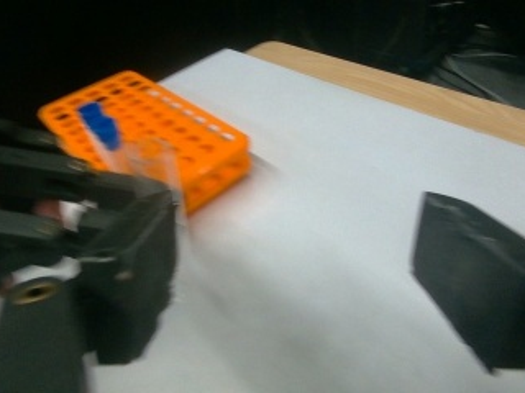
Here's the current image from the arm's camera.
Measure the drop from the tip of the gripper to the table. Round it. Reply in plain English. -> To bring its tips level with the table, the hand must descend 15 cm.
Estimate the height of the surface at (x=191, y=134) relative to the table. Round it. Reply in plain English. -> The surface at (x=191, y=134) is 5 cm above the table.
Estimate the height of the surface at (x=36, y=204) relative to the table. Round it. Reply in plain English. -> Relative to the table, the height of the surface at (x=36, y=204) is 13 cm.
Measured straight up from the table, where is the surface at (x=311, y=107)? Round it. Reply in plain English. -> Relative to the table, the height of the surface at (x=311, y=107) is 0 cm.
